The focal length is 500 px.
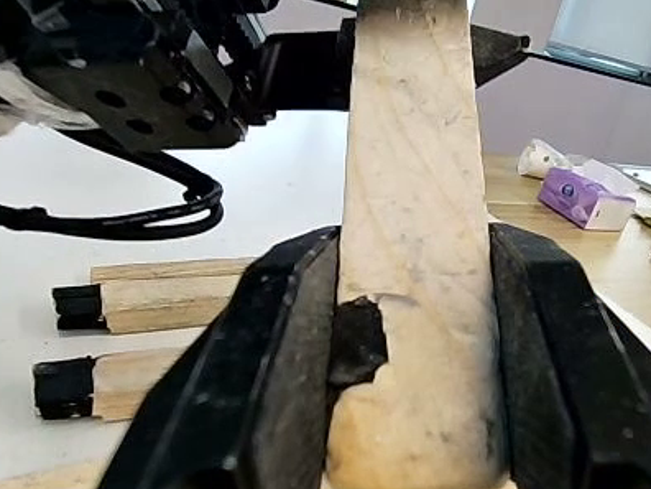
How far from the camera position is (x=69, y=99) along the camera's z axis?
17.0 cm

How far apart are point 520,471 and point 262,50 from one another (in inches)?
6.74

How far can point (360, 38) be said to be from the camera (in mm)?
118

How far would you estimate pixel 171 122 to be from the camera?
0.557ft

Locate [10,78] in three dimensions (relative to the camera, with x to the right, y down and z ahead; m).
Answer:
(-0.096, -0.052, 0.170)

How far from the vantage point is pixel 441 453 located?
7.5cm

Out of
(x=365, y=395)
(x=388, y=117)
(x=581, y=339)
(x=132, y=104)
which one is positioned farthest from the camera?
(x=132, y=104)

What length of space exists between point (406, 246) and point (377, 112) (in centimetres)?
3.6

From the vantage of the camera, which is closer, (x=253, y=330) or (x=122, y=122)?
(x=253, y=330)

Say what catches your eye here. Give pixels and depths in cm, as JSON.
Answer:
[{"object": "bar", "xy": [413, 190], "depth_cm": 10.0}]

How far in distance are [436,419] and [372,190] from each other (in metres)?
0.05

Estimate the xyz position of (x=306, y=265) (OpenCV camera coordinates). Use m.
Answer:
(-0.003, 0.003, 0.077)

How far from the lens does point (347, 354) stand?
83mm

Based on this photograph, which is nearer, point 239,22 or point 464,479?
point 464,479

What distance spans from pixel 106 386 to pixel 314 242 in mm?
228

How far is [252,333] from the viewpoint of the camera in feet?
0.22

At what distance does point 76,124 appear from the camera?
0.624ft

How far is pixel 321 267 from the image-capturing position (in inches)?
3.27
